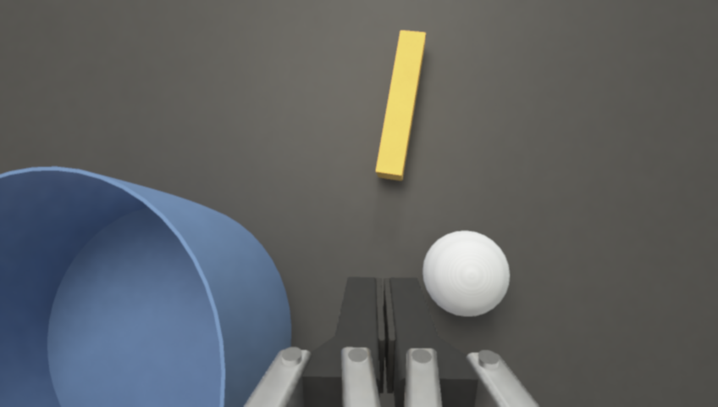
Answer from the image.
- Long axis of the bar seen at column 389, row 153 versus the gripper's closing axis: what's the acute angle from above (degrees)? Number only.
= 80
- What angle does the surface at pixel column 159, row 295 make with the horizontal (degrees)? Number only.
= 0
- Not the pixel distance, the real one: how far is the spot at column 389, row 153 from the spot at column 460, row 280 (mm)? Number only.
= 74
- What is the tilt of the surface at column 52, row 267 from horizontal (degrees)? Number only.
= 85
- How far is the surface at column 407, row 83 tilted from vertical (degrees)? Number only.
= 90
